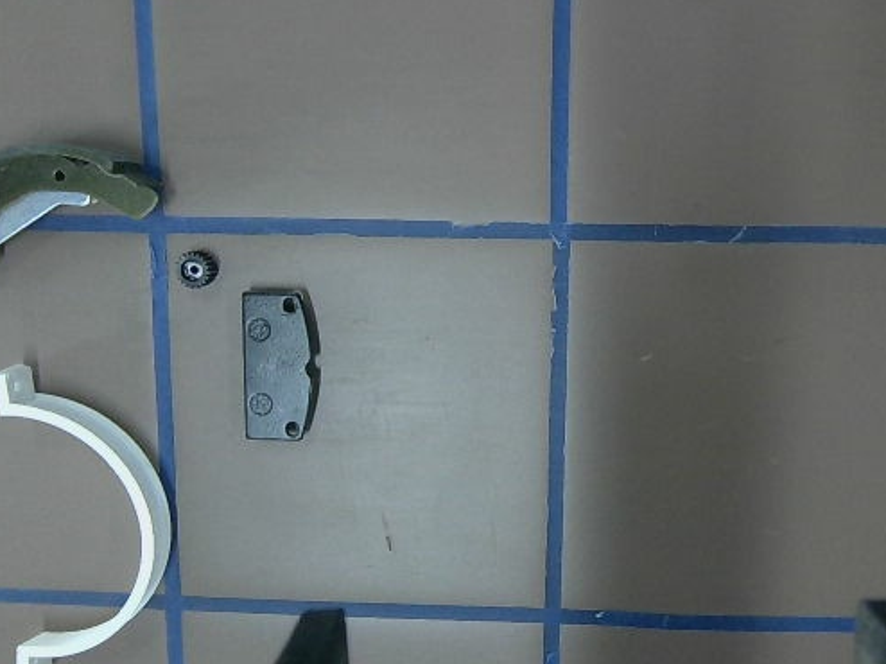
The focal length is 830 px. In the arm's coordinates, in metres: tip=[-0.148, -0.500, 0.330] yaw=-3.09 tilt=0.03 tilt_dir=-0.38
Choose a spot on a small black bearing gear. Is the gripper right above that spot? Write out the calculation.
Small black bearing gear: pixel (196, 266)
Going straight down, the gripper lands at: (573, 364)
Gap right in the image ≈ -0.221 m
Gap up in the image ≈ 0.063 m
Image right, in the arm's axes = (cos(yaw), sin(yaw)) = (cos(-3.09), sin(-3.09)) = (-0.999, -0.052)
Image up, in the arm's axes = (-sin(yaw), cos(yaw)) = (0.052, -0.999)
Move = gap right · image right + gap up · image up = -0.221 · (-0.999, -0.052) + 0.063 · (0.052, -0.999) = (0.224, -0.051) m
Goal = tip + move = (-0.148, -0.500) + (0.224, -0.051) = (0.076, -0.551) m
Length of the move = √(0.224² + (-0.051)²) = 0.230 m
Lined up (within 0.02 m)? 0.230 ≥ 0.02, so no
